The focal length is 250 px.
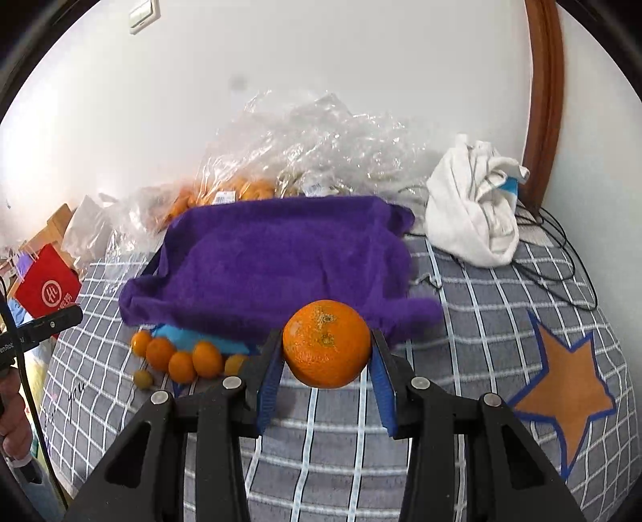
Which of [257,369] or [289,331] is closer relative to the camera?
[257,369]

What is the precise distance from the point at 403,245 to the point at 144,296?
0.338m

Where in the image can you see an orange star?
(562, 386)

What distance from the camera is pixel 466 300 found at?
23.6 centimetres

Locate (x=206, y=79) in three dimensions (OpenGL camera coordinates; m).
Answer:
(-0.235, 0.381, -0.330)

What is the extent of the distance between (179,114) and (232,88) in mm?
138

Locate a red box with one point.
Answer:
(48,289)

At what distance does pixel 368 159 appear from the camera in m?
0.387

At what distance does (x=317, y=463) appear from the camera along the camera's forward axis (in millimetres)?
154

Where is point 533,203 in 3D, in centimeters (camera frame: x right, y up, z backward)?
(45.7, 15.4, -38.6)

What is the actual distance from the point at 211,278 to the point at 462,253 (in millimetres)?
316

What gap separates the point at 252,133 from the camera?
0.390m

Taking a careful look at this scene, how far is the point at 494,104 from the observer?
12.40 inches

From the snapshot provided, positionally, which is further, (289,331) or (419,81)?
(419,81)

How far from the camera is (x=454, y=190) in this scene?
0.855 ft

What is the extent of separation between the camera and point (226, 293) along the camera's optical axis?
0.284 metres

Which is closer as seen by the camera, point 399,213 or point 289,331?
point 289,331

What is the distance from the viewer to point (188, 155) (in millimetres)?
452

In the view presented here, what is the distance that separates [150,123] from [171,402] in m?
0.620

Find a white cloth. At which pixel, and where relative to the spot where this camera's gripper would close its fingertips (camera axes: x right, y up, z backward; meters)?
(478, 213), offset (0.169, 0.104, -0.106)
